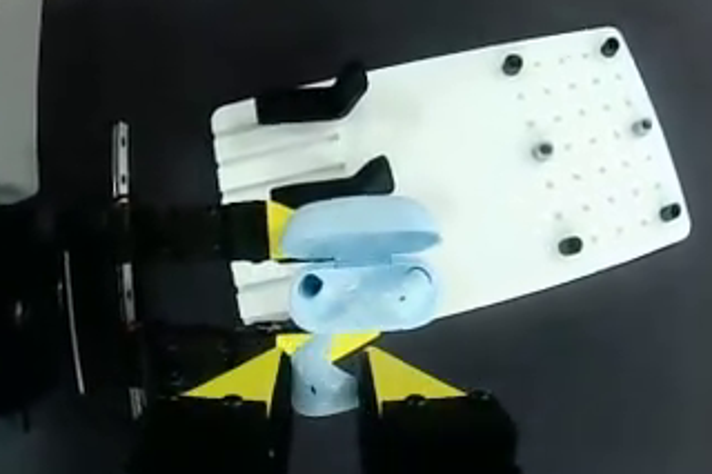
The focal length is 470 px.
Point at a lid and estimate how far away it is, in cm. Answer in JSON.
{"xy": [350, 228], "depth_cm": 13.6}
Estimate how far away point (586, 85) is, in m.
0.282
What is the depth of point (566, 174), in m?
0.270
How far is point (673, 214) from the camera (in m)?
0.252
